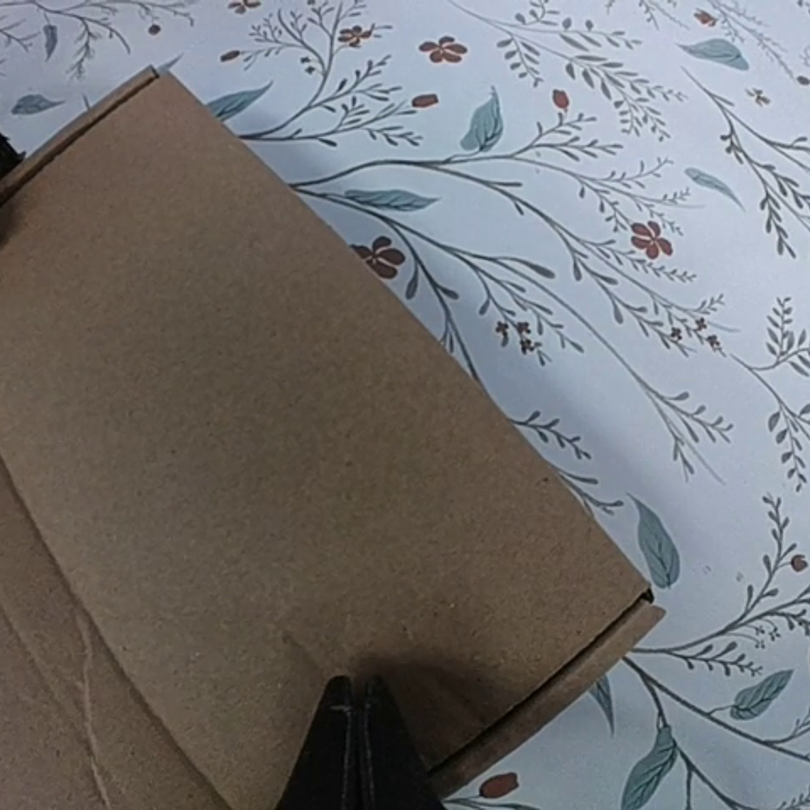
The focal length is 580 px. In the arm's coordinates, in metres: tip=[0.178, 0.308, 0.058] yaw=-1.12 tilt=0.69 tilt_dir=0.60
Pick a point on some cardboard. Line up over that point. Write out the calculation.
Cardboard: pixel (156, 473)
Where the gripper would land: (356, 695)
Error right in the image ≈ -0.039 m
Error up in the image ≈ 0.042 m
Image right, in the arm's axes = (cos(yaw), sin(yaw)) = (cos(-1.12), sin(-1.12)) = (0.436, -0.900)
Image up, in the arm's axes = (-sin(yaw), cos(yaw)) = (0.900, 0.436)
Move = error right × image right + error up × image up = -0.039 × (0.436, -0.900) + 0.042 × (0.900, 0.436) = (0.021, 0.053) m
New position = tip + move = (0.178, 0.308) + (0.021, 0.053) = (0.199, 0.361) m
Length of the move = √(0.021² + 0.053²) = 0.057 m
Already lined up (within 0.02 m)? 0.057 ≥ 0.02, so no
